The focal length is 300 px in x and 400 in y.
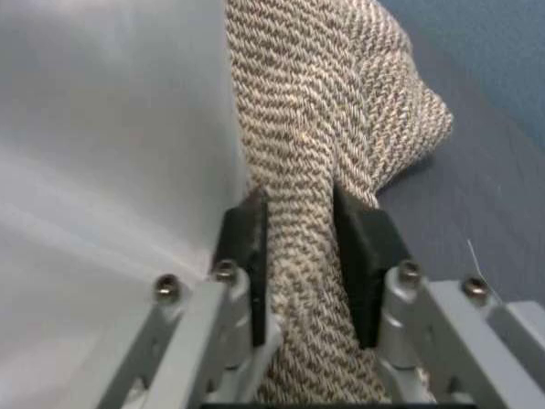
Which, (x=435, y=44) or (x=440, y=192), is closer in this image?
(x=440, y=192)

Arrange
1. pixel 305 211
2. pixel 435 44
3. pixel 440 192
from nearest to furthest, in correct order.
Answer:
pixel 305 211, pixel 440 192, pixel 435 44

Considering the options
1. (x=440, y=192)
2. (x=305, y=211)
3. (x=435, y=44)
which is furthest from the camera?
(x=435, y=44)

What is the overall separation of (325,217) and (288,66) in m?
0.062

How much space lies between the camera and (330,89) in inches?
5.78

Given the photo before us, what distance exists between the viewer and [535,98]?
296mm

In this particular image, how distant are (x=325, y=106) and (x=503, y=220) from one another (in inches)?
7.41

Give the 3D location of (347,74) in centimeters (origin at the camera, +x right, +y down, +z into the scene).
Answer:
(3.8, -4.9, 15.2)

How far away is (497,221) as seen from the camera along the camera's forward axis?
233 mm

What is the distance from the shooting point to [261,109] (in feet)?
0.483

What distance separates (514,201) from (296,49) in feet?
0.728

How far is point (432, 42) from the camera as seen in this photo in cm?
33.4

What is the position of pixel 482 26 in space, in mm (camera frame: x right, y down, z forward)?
(213, -136, 301)

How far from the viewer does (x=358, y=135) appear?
14.8cm

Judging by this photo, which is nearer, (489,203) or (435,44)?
(489,203)

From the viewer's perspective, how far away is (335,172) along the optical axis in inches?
5.47

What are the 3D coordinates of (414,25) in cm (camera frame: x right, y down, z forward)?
(16.2, -15.3, 33.9)

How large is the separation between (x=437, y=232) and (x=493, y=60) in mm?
190

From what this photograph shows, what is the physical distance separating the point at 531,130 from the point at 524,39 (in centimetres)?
7.0

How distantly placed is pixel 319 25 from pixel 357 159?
0.057 m

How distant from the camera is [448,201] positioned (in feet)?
0.763

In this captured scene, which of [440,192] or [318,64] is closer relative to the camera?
[318,64]

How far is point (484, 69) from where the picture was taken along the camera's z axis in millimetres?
314
